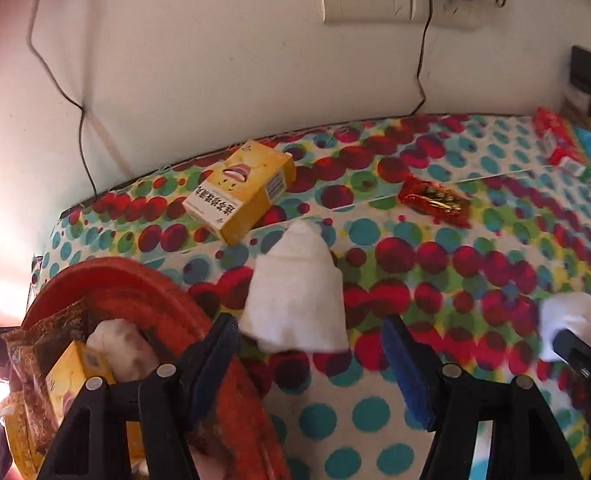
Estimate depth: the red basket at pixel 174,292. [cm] 15.7 centimeters
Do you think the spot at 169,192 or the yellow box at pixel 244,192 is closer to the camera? the yellow box at pixel 244,192
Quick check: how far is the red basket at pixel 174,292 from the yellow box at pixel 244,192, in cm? 9.1 centimeters
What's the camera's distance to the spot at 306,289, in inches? 5.3 inches
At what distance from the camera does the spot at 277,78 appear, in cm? 22.5 centimeters
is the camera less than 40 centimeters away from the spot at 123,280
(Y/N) Y
